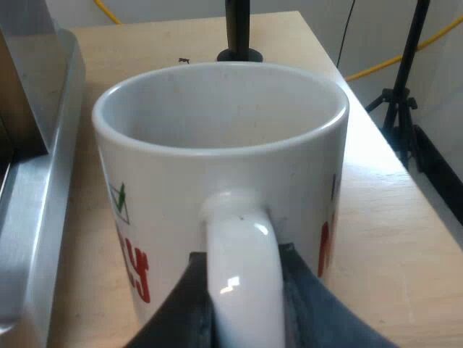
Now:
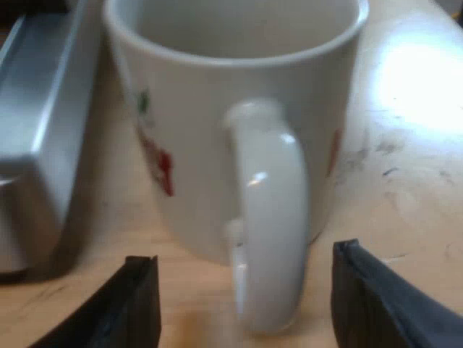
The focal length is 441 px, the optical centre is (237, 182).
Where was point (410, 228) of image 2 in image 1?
hidden
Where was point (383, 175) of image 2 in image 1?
hidden
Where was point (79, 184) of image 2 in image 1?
[57, 298]
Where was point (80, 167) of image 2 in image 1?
[58, 282]
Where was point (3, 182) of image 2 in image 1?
[2, 329]
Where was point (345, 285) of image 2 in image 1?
on the gripper
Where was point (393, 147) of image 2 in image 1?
hidden
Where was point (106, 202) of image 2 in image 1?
[80, 314]
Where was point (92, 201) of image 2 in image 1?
[68, 314]
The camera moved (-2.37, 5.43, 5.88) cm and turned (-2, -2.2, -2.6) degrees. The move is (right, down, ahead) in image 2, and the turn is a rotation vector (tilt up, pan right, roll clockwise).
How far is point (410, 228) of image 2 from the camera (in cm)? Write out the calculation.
Match in image 1: hidden, so can't triangulate
Depth by eye ≈ 19.8 cm
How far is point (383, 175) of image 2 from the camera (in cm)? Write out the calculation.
Match in image 1: hidden, so can't triangulate
Depth by eye ≈ 22.2 cm
